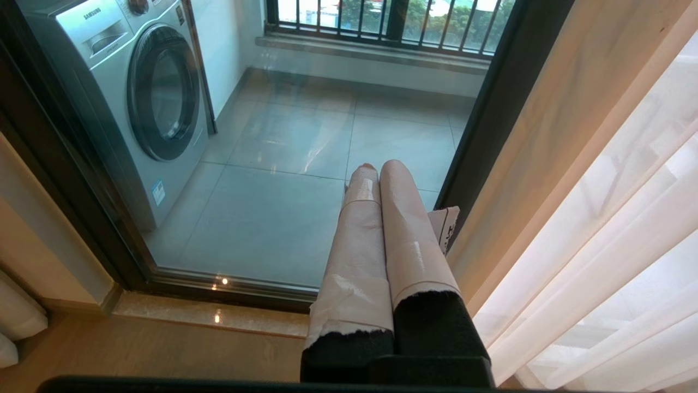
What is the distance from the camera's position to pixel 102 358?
1.098 metres

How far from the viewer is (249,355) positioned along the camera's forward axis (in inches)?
44.98

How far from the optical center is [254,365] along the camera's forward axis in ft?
3.691

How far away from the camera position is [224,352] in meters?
1.141

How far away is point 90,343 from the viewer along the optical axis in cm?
112.2

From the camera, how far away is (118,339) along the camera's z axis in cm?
113.6

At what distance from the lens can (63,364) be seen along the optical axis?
42.37 inches
